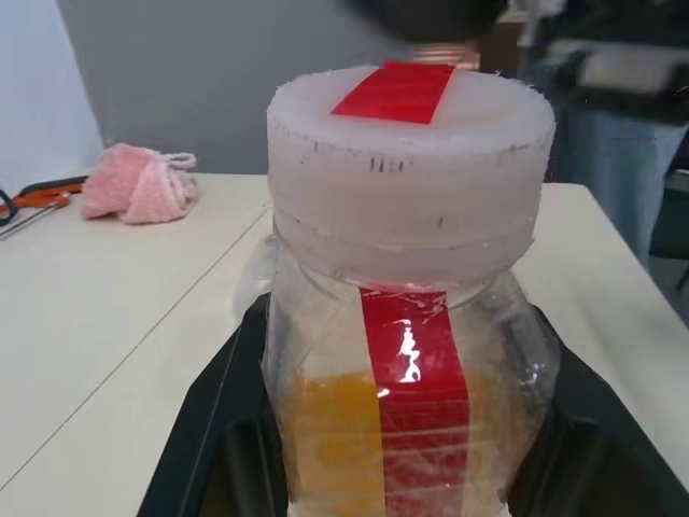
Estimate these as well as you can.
> If I'm looking through this camera, how far away is the point at (x=645, y=443)?
The depth at the point at (x=645, y=443) is 0.058 m.
> Looking at this photo, would you say the point at (x=292, y=500) is nearer to the camera than the point at (x=607, y=326)? True or false?
true
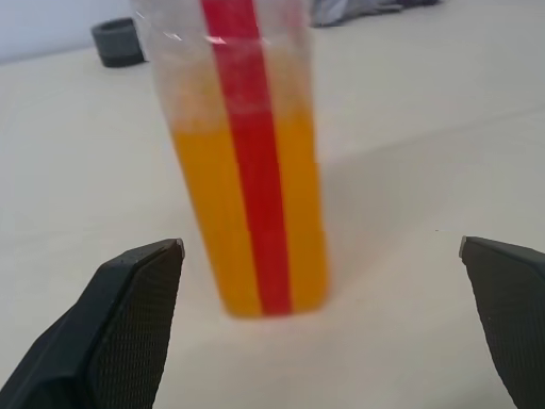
> If I'm looking through this camera, how far away is the orange drink at (x=213, y=214)?
The depth at the orange drink at (x=213, y=214) is 0.132 m.
> Looking at this photo, would you say the point at (x=310, y=129) is nearer to the camera than the point at (x=362, y=275)? True or false?
true
